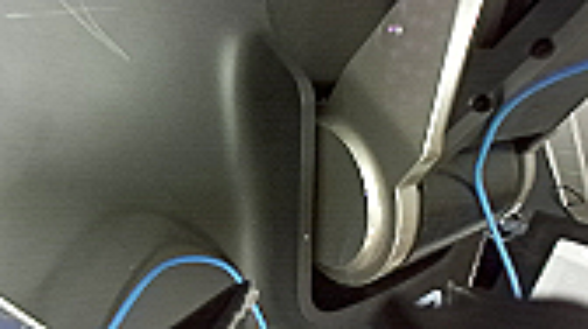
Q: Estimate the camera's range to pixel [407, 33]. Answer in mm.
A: 159 mm
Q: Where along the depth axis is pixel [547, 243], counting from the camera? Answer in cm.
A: 94.4 cm
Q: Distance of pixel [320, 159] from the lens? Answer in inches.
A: 8.0 in
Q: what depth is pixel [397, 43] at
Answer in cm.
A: 16.3 cm
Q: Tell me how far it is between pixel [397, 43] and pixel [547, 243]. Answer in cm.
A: 110.3 cm
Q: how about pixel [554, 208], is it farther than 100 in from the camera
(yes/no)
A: no
